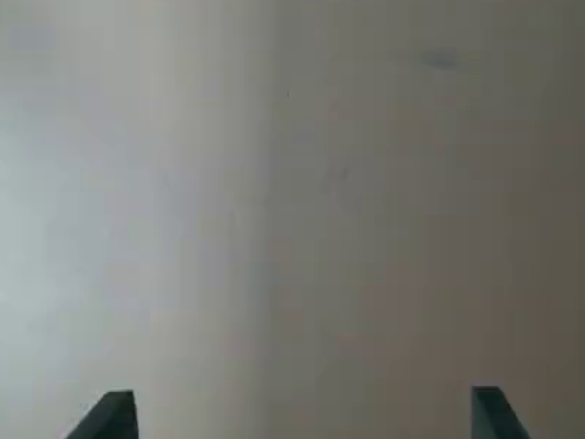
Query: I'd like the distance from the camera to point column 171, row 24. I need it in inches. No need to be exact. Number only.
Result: 23
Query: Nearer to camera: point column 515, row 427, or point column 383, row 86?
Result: point column 515, row 427
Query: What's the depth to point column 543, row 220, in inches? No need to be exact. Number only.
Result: 23
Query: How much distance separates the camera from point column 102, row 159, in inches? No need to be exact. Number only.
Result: 24
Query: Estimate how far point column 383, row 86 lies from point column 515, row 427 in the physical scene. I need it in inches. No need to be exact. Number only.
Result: 20
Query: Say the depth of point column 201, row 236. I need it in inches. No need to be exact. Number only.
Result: 25
